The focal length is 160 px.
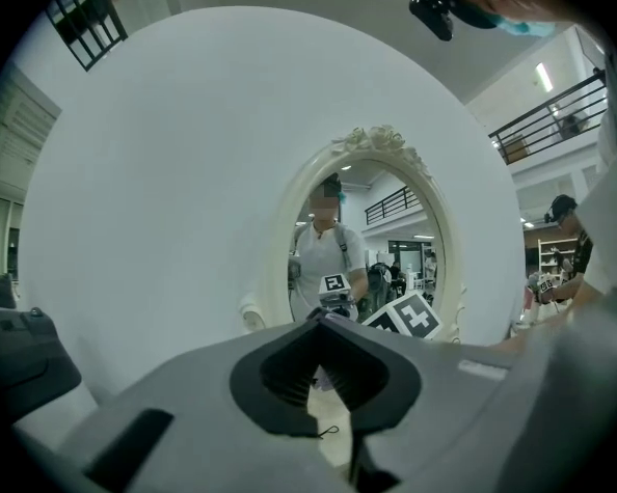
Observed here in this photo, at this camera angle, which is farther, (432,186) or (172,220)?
(432,186)

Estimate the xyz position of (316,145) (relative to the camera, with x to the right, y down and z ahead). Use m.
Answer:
(0.016, -0.222, 0.309)

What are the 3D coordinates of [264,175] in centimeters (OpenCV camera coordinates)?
(-8.8, -13.9, 28.9)

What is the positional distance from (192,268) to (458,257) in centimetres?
67.7

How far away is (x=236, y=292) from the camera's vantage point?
275 millimetres

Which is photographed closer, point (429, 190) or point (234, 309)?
point (234, 309)

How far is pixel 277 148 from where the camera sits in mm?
296

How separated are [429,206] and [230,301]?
56.8cm

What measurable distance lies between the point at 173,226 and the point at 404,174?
57.9cm

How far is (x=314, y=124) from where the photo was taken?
0.313 metres

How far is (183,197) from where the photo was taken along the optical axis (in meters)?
0.258

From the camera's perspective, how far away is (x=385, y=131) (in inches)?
12.50

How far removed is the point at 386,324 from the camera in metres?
0.166

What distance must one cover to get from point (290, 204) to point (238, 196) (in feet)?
0.334

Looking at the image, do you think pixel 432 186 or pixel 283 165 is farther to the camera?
pixel 432 186

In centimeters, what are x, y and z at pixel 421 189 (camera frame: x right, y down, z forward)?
(32.8, -16.6, 38.2)

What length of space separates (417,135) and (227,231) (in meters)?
0.614

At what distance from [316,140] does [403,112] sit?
390 mm

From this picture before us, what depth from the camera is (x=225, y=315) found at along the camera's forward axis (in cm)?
26.9

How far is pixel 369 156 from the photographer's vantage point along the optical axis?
1.126 feet

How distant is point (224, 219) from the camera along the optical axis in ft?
0.899
